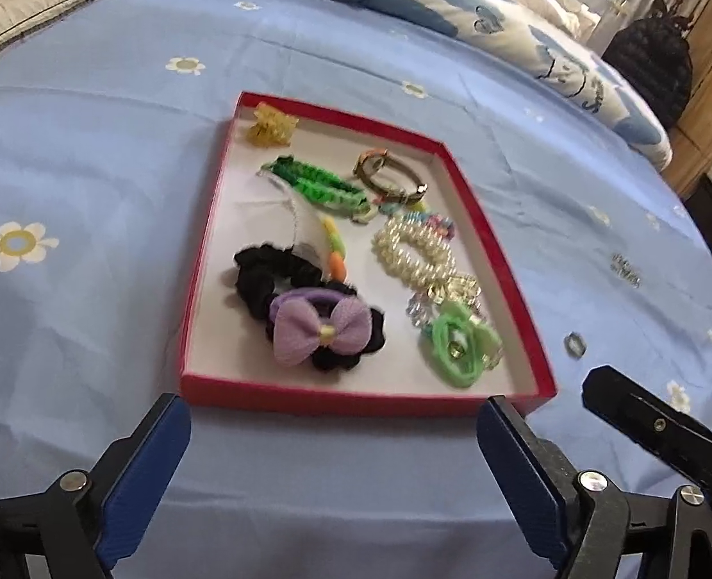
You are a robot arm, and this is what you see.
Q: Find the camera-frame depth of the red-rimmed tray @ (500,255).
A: ~29.4 centimeters.
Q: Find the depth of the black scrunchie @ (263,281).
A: ~20.4 centimeters.
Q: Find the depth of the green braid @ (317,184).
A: ~29.9 centimeters.
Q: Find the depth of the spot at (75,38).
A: ~34.4 centimeters.
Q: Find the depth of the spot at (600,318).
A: ~35.1 centimeters.
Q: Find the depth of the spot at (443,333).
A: ~23.7 centimeters.
